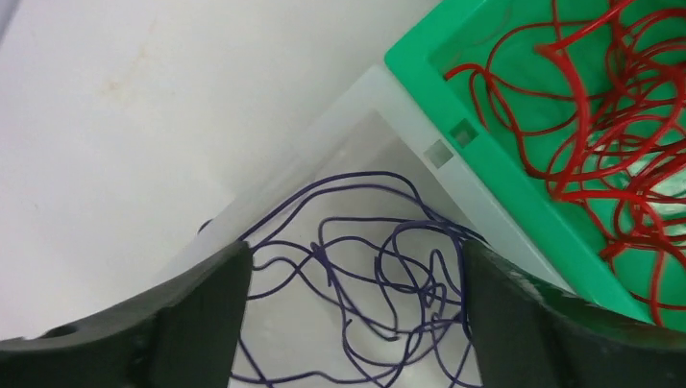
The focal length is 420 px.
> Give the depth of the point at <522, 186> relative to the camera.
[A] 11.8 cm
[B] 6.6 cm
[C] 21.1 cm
A
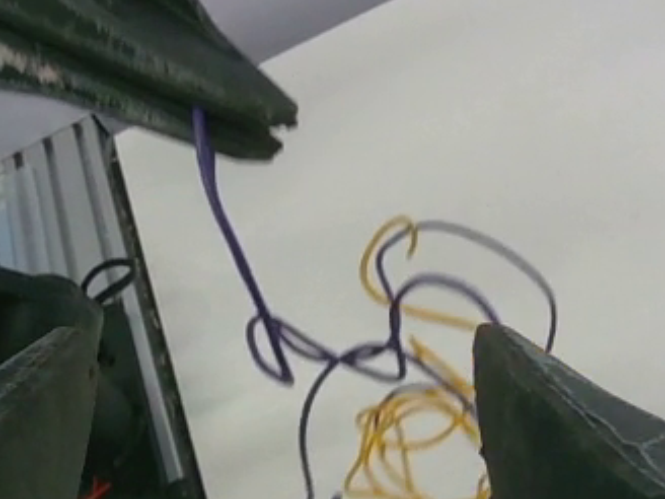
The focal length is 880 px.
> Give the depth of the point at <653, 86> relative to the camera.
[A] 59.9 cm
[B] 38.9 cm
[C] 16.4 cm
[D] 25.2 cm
A
